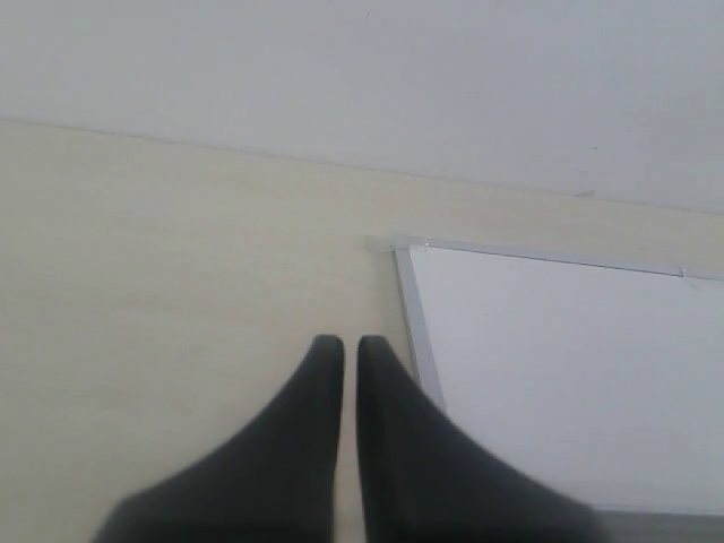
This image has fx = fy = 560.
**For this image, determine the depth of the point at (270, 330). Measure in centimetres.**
40.5

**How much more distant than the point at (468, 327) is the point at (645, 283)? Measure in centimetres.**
10.0

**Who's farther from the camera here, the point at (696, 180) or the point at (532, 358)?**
point at (696, 180)

